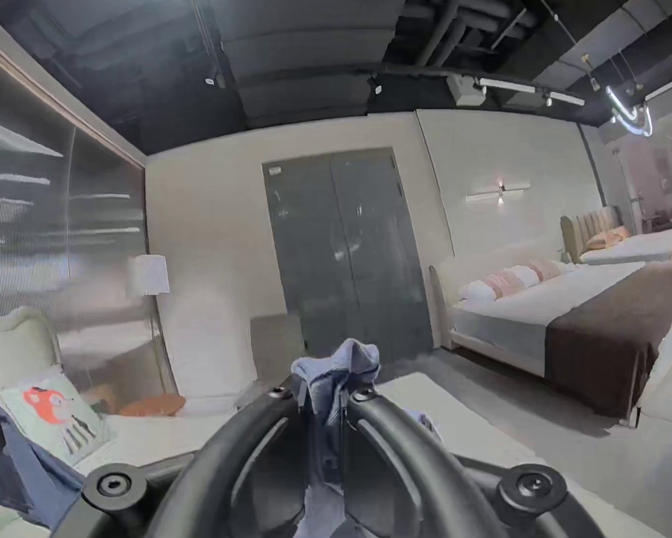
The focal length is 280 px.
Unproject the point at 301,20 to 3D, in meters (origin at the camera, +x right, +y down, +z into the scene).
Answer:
(-0.231, -1.710, 1.397)

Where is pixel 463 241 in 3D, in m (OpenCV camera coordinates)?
(1.463, -0.307, 2.963)

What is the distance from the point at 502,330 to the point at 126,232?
3.39 meters

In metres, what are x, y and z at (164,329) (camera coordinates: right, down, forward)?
(-1.784, 0.654, 2.516)

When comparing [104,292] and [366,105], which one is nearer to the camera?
[104,292]

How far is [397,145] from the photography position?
2.93m

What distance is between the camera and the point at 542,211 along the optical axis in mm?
3105

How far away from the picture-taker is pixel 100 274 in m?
1.70

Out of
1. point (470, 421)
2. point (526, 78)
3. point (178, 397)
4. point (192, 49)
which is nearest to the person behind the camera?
point (470, 421)

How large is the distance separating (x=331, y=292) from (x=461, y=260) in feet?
4.65

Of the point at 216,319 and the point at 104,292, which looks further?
the point at 216,319

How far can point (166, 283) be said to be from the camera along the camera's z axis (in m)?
1.99

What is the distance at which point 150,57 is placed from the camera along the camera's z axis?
2.02 meters

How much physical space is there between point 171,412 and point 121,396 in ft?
2.25

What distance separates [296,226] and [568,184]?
4150mm

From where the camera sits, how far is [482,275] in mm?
2687

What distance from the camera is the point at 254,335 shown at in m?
1.87

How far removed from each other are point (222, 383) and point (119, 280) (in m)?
1.43

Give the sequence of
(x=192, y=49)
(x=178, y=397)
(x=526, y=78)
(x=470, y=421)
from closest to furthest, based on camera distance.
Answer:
(x=470, y=421), (x=178, y=397), (x=192, y=49), (x=526, y=78)

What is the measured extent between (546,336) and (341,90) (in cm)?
270.1

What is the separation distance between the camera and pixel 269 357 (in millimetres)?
1814

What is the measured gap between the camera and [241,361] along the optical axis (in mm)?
2600

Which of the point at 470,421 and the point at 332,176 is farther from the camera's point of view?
the point at 332,176
